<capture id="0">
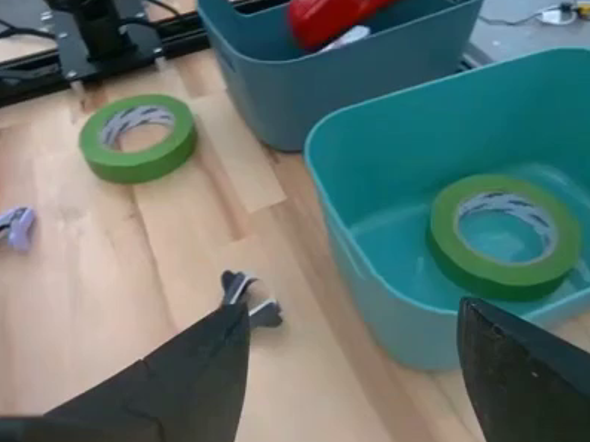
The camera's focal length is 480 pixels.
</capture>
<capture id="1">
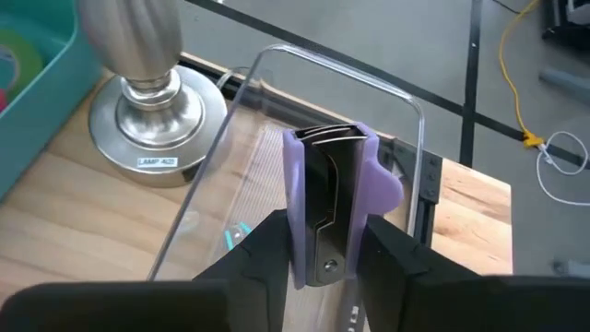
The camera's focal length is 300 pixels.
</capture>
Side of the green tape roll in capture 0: right.
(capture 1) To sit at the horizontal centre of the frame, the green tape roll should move right.
